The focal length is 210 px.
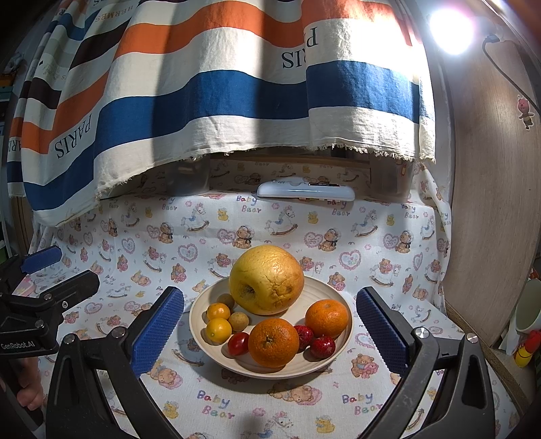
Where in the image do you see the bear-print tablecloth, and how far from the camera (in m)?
(135, 243), 0.323 m

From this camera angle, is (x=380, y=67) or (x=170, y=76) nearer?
(x=380, y=67)

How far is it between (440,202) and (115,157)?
492 millimetres

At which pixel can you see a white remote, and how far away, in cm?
(306, 192), 28.2 cm

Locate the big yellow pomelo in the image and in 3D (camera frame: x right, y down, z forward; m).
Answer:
(266, 280), at (-0.004, 0.056, 0.218)

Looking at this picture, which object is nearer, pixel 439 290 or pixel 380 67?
pixel 380 67

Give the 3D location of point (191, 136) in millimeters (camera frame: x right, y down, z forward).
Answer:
(-98, -112, 224)

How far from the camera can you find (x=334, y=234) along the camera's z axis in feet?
1.004

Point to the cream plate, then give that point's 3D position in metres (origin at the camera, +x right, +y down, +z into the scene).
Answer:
[203,326], at (-0.080, 0.117, 0.218)

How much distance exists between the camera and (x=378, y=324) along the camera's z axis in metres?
0.076

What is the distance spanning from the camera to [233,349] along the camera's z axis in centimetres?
18.2

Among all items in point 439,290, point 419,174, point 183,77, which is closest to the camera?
point 183,77

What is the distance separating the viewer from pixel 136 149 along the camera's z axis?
0.215 meters

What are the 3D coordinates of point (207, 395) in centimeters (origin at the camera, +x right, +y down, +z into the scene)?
(-5.8, 15.4, 13.7)

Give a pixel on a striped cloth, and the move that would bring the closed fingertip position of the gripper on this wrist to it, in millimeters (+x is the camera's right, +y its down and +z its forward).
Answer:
[203, 101], offset (-83, -189, 77)

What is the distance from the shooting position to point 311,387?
15.1 cm

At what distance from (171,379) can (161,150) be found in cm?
28.9

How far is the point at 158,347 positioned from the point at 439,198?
0.411 metres

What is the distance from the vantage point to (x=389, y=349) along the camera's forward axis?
6.3 cm

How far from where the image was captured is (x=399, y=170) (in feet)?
0.918

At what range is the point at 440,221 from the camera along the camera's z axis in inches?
11.17

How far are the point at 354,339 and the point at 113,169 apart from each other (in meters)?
0.358
